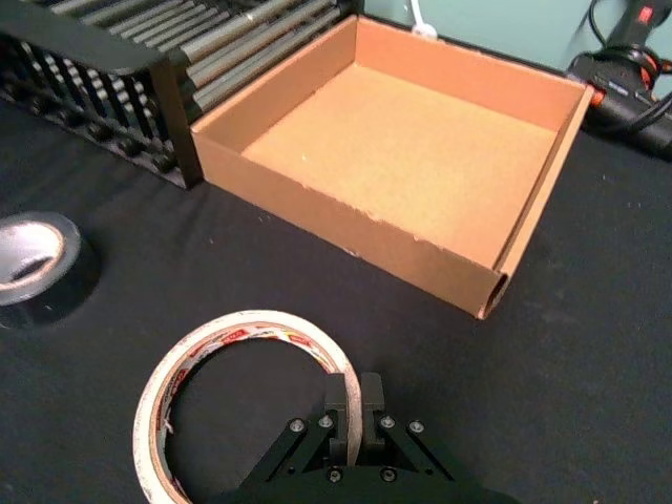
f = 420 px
distance camera pixel (285,29)
Answer in cm. -> Approximately 29 centimeters
Looking at this photo, what's the depth of pixel (175,357)? Answer in cm. -> Approximately 19 centimeters
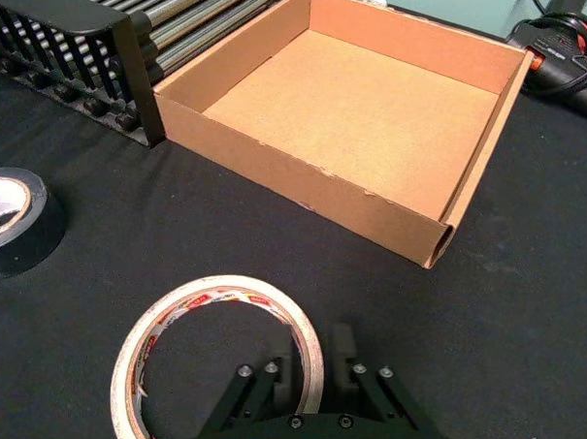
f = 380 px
distance camera pixel (124,270)
Answer in cm. -> Approximately 21 centimeters
Looking at this photo, what's the depth of pixel (95,189)? Answer in cm. -> Approximately 24 centimeters
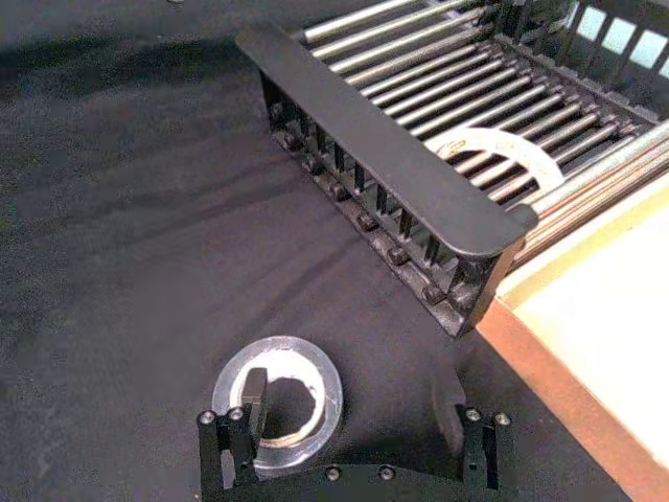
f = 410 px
distance camera pixel (530,391)
Answer in cm. -> Approximately 21 centimeters
Looking at this photo, what's the depth of pixel (358,409)? Answer in cm. -> Approximately 21 centimeters
